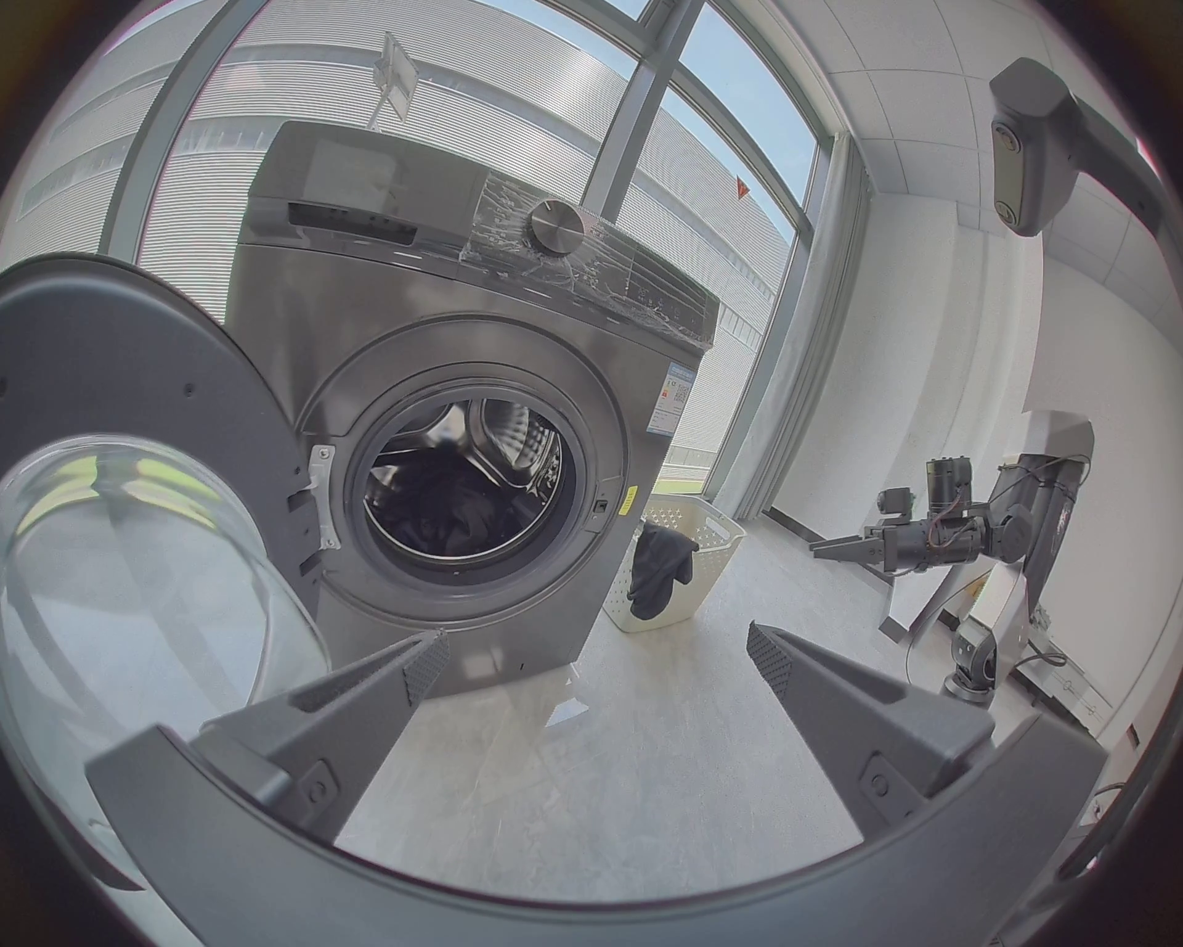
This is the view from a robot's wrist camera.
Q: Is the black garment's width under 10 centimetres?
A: no
